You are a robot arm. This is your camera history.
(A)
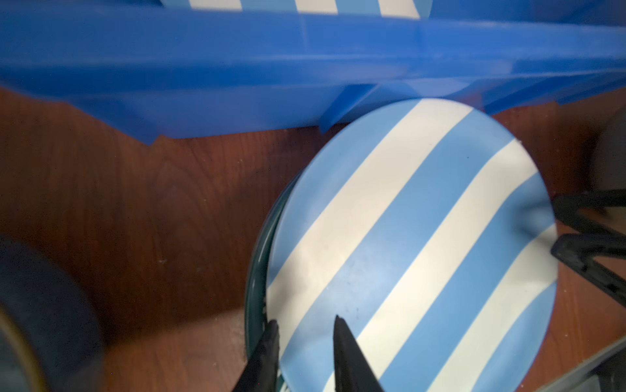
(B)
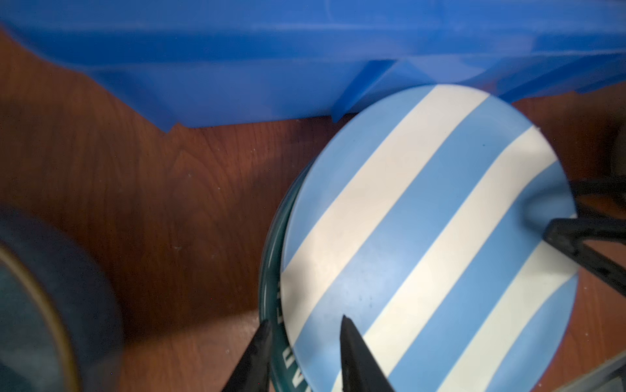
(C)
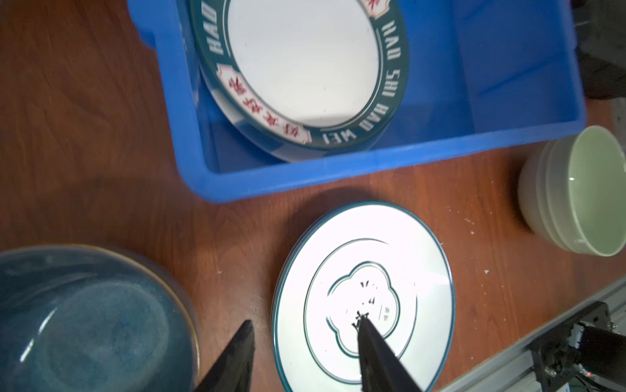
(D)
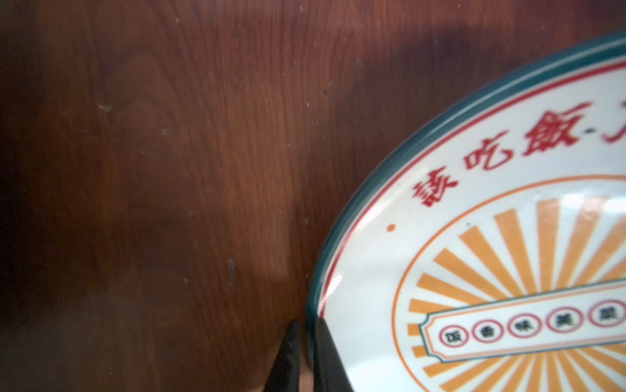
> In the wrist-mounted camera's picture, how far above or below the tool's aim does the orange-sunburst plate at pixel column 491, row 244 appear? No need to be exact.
0.03 m up.
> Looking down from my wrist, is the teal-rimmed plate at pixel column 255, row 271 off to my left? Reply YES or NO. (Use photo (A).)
YES.
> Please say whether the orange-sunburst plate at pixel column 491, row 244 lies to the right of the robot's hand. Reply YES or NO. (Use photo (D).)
YES.
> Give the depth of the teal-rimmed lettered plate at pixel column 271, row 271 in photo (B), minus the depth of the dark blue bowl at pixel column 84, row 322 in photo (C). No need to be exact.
-0.04 m.
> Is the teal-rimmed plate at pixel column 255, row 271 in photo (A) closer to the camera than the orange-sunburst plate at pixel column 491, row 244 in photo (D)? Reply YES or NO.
NO.
